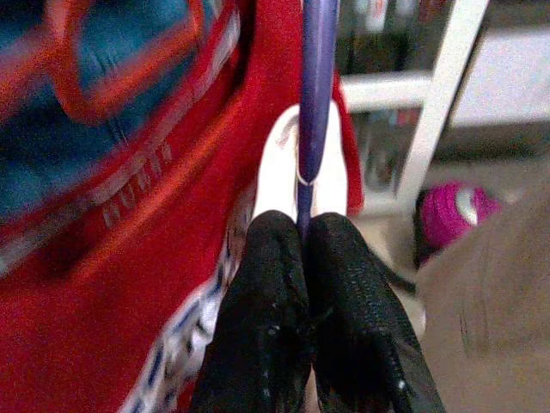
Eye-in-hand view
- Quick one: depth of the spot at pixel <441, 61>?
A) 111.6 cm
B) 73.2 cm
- B
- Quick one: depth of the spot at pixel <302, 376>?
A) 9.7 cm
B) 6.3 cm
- B
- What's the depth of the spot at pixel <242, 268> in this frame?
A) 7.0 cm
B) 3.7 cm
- A
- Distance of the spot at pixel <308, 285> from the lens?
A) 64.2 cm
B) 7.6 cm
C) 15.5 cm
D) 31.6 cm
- B
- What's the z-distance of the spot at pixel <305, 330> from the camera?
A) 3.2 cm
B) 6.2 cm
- B
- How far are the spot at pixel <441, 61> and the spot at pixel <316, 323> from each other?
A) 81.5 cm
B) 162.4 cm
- A
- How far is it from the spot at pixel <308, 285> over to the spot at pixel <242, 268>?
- 1.6 cm
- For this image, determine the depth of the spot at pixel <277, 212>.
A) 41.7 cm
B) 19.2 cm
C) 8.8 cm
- C
